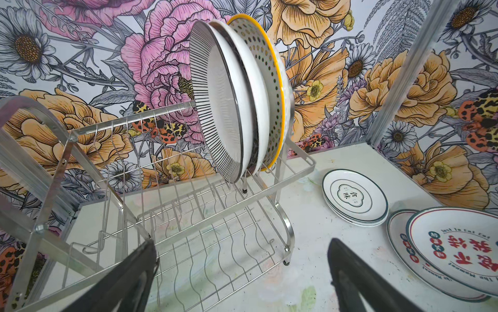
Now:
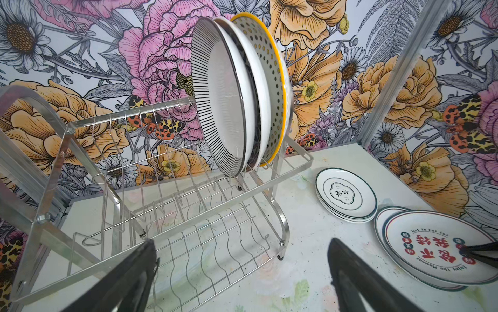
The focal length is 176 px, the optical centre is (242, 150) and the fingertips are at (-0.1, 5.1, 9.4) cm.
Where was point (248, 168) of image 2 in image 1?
[248, 174]
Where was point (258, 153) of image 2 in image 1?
[257, 158]
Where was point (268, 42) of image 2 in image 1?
[266, 43]
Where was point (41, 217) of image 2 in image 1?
[40, 227]
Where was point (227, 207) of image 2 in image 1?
[232, 211]
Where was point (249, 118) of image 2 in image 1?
[246, 122]
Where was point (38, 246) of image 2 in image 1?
[36, 255]
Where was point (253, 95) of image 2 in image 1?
[250, 99]
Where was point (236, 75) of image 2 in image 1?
[230, 78]
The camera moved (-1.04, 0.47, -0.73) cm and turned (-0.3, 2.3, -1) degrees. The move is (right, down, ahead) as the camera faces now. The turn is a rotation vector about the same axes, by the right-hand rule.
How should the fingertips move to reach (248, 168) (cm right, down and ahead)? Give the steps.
Match in image 1: (248, 174)
Lens distortion: small
Without the rotation = (248, 174) rotated by (0.3, -2.3, 1) degrees = (241, 173)
Shift in x = 241 - 248 = -7 px, too small to triangulate
Estimated depth: about 23.6 cm
Right of the camera = (x - centre x) * depth / focal length = (248 - 242) * 23.6 / 176 = 0.8 cm
Down from the camera = (y - centre y) * depth / focal length = (168 - 150) * 23.6 / 176 = 2.4 cm
From the fingertips = (right, down, depth) - fingertips = (0.8, 2.4, 23.6) - (-0.1, 5.1, 9.4) = (0.9, -2.7, 14.2) cm
Between the fingers? no
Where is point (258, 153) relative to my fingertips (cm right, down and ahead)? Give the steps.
Match in image 1: (257, 158)
Lens distortion: small
Without the rotation = (257, 158) rotated by (0.3, -2.3, 1) degrees = (250, 157)
Shift in x = 250 - 258 = -8 px, too small to triangulate
Estimated depth: about 20.6 cm
Right of the camera = (x - centre x) * depth / focal length = (258 - 242) * 20.6 / 176 = 1.9 cm
Down from the camera = (y - centre y) * depth / focal length = (153 - 150) * 20.6 / 176 = 0.4 cm
From the fingertips = (right, down, depth) - fingertips = (1.9, 0.4, 20.6) - (-0.1, 5.1, 9.4) = (2.0, -4.7, 11.2) cm
Between the fingers? no
